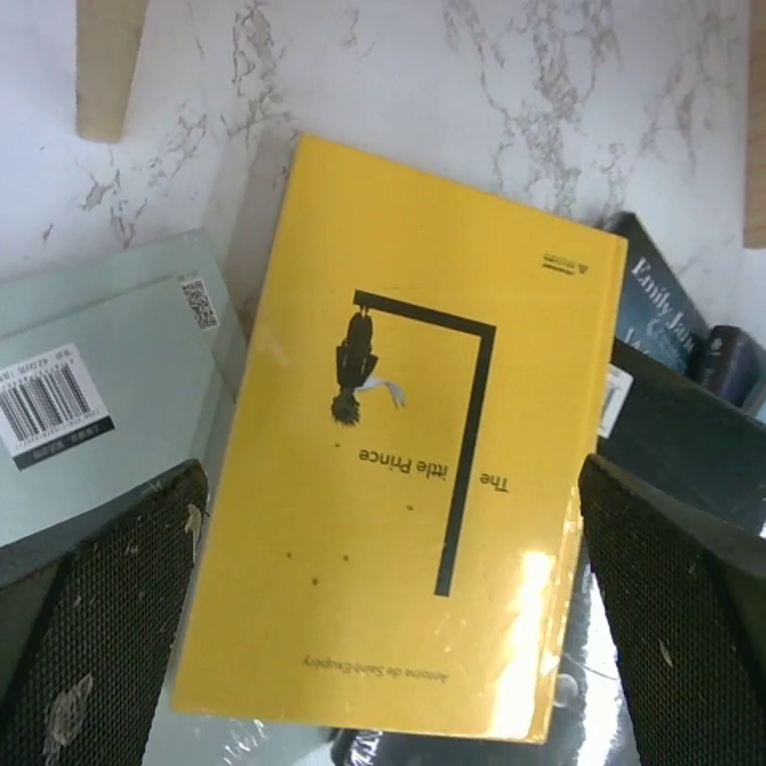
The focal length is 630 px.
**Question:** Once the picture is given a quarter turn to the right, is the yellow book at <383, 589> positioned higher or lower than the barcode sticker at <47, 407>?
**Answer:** lower

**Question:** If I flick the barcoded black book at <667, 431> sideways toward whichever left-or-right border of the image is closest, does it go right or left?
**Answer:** right

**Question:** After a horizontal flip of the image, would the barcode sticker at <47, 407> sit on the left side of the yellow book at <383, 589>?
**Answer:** no

